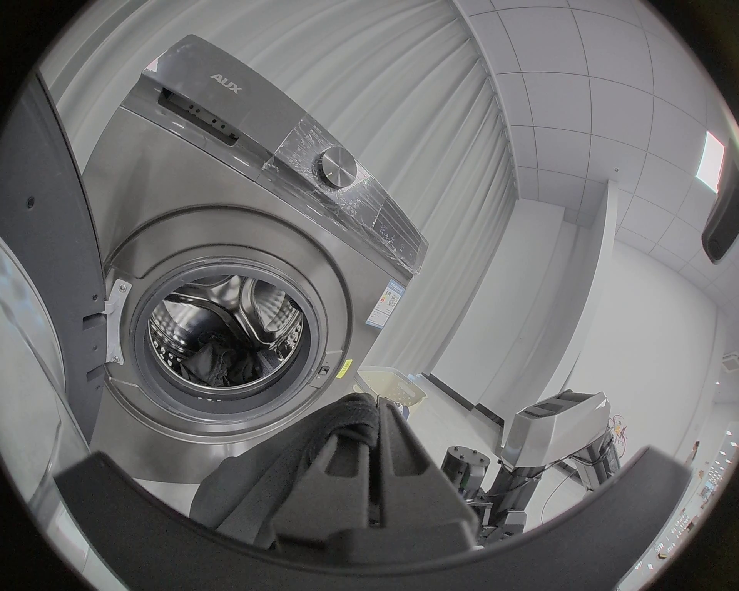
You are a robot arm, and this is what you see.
From where the picture was taken, pixel x=358, y=300 is about 38.9cm away.
The distance between the lens and pixel x=519, y=221 is 225.8cm.
Measured from the camera, pixel x=521, y=255 is 217.4cm away.
Straight-line distance, pixel x=390, y=229 to pixel x=519, y=221: 293.2cm.
